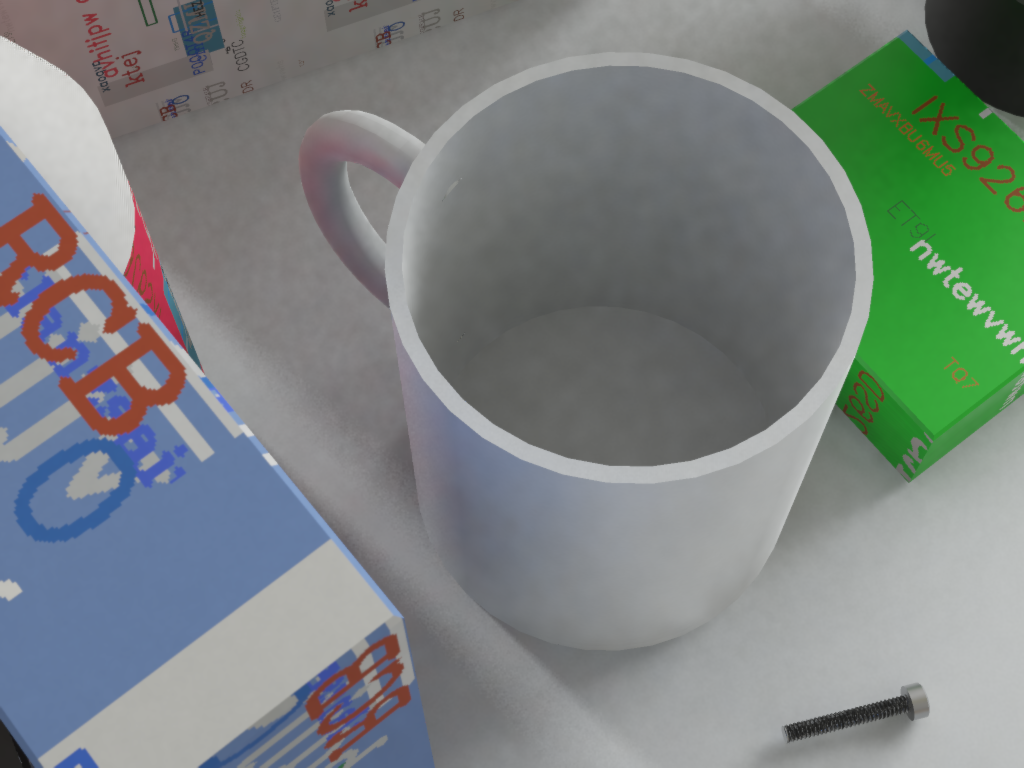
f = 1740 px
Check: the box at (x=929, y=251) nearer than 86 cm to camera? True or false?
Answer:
True.
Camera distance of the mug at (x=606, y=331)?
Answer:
About 40.8 cm.
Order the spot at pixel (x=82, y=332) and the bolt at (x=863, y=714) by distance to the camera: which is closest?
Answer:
The spot at pixel (x=82, y=332) is nearer.
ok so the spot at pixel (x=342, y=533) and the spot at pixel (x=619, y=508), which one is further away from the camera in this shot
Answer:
The spot at pixel (x=342, y=533) is further.
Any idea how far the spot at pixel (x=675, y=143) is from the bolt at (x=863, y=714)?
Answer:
12.8 cm
